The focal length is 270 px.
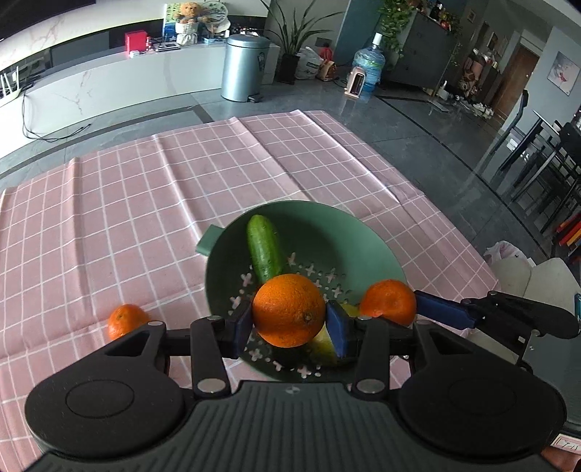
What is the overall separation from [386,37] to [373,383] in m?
2.861

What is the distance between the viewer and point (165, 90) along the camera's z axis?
130.6 centimetres

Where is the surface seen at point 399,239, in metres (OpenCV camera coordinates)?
(0.173, -0.005, 0.412)

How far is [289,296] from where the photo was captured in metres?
0.136

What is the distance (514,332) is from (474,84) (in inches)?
212.74

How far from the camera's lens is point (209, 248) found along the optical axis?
0.232 meters

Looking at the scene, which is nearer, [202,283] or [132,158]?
[202,283]

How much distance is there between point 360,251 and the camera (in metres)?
0.307

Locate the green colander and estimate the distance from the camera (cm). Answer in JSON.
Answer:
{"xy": [367, 232], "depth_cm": 29.5}

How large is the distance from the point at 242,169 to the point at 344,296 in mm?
260

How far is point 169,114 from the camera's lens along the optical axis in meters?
1.239

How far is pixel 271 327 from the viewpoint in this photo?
13.3cm

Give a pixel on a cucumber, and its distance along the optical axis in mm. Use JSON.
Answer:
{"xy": [264, 248], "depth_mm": 254}

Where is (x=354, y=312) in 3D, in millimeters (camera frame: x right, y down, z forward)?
(59, 66, 246)

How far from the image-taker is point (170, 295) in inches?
10.91

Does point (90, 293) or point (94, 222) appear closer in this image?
point (90, 293)

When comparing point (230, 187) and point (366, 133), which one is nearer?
point (230, 187)

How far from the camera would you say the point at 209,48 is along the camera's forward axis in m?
1.257

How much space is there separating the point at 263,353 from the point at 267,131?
432mm
